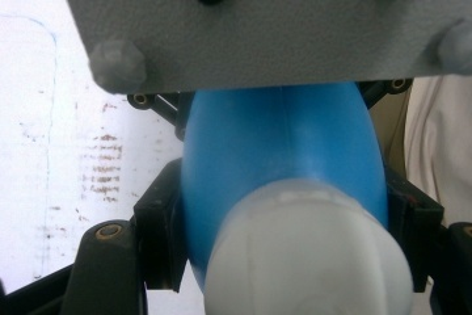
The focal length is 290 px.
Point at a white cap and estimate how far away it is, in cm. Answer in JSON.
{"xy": [307, 259], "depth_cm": 5.0}
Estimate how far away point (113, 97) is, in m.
0.307
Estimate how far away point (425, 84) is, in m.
0.416
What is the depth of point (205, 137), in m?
0.077
